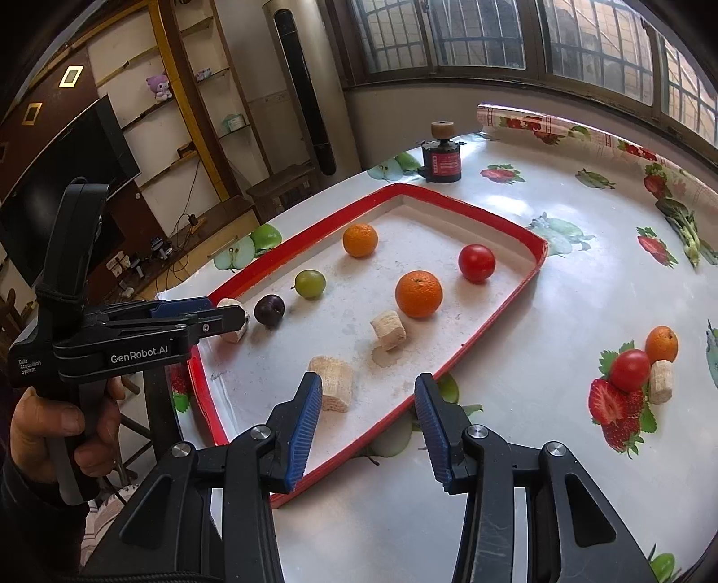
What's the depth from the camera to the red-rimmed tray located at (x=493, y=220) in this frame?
The camera is 0.245 metres from the red-rimmed tray located at (x=493, y=220).
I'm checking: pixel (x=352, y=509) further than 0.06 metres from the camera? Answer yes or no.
yes
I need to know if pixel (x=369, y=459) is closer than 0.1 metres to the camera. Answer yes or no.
no
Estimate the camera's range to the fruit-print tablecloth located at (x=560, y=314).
0.188 metres, roughly.
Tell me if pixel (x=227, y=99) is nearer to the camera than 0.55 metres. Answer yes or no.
no
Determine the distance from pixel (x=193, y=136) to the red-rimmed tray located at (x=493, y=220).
Just about 2.018 metres.
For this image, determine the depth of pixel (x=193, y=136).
1.331 metres from the camera.
